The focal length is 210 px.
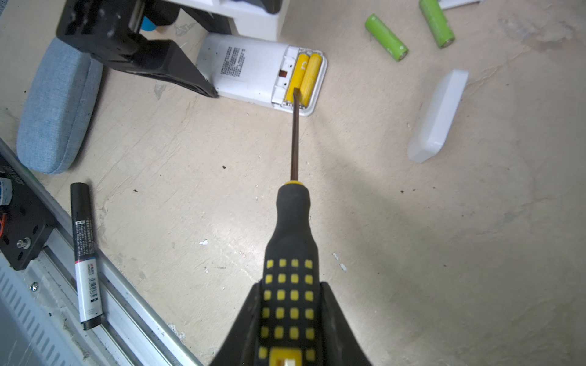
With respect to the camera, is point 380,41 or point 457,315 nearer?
point 457,315

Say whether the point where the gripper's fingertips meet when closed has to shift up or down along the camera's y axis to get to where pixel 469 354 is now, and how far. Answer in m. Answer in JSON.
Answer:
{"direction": "down", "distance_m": 0.061}

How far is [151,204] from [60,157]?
0.398ft

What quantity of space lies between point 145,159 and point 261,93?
150 mm

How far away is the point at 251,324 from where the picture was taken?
0.200ft

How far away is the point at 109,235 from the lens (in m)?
0.228

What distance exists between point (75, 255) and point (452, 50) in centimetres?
39.8

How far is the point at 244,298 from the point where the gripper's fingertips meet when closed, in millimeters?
108

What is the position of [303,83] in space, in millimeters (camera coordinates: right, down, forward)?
(11, -76, 174)

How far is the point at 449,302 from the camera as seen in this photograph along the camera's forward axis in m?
0.147

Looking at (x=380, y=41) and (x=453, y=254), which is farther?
(x=380, y=41)

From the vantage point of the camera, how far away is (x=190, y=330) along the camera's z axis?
19.3 centimetres

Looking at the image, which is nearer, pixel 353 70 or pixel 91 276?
pixel 353 70

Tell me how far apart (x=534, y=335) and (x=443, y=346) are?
0.179 feet

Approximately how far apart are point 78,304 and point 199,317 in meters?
0.156

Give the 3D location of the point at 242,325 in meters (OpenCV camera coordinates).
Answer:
(-0.014, 0.040, 0.061)

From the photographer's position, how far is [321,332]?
6.7 centimetres

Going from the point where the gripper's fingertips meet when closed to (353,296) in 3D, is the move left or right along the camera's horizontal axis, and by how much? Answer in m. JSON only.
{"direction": "right", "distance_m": 0.051}

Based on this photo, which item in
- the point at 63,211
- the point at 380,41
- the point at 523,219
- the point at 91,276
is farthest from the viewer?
the point at 63,211

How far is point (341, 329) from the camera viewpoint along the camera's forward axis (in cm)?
6.0

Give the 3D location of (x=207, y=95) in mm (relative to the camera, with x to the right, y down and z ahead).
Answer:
(-81, -79, 206)

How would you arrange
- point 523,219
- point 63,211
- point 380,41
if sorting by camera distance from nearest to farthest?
point 523,219 < point 380,41 < point 63,211

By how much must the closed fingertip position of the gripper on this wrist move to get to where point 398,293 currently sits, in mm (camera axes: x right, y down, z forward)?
(83, 29, 61)

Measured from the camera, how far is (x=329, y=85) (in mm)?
186

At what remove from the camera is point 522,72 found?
15.2 centimetres

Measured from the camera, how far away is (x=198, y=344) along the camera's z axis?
189 mm

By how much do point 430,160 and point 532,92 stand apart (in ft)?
0.264
